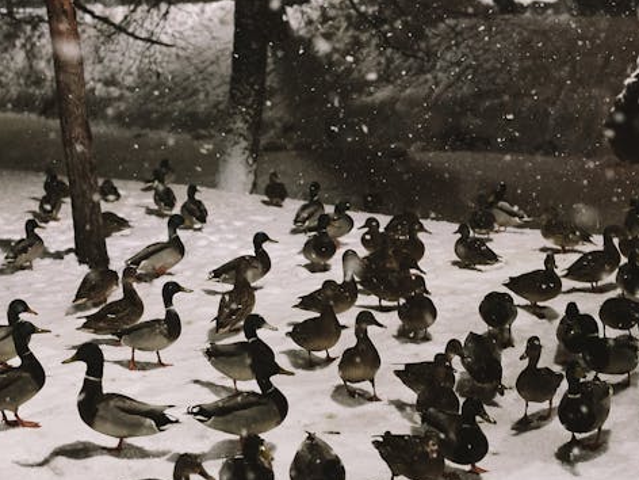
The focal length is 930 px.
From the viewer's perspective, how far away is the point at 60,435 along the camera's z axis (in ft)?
21.8

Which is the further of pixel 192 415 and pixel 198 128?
pixel 198 128

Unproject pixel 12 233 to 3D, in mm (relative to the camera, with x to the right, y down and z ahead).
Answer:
(-4204, -80, 13076)

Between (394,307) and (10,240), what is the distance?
5.75 metres

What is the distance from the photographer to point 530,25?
2814 cm

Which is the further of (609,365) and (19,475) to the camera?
(609,365)

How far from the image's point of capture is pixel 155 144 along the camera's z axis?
1108 inches

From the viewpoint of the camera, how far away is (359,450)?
6639 millimetres

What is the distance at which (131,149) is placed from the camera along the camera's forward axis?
27.5 m

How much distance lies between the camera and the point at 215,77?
31252mm

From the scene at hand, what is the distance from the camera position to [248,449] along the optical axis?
216 inches

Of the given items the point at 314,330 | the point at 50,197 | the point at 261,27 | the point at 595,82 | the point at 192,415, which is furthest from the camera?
the point at 595,82

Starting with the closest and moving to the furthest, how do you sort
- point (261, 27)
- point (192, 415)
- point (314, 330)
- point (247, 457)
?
point (247, 457) → point (192, 415) → point (314, 330) → point (261, 27)

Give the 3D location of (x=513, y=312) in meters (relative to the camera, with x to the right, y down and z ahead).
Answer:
(1.83, 0.68, 8.65)

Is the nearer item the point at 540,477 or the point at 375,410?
the point at 540,477

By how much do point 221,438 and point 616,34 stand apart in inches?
928

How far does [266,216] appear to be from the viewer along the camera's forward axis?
1440 centimetres

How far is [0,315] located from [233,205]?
5744 millimetres

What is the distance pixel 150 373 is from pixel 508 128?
63.4 feet

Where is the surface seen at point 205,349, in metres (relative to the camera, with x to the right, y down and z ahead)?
(-0.98, 0.94, 8.04)

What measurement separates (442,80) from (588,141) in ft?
16.8

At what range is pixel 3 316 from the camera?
383 inches

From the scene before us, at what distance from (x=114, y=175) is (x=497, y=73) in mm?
11223
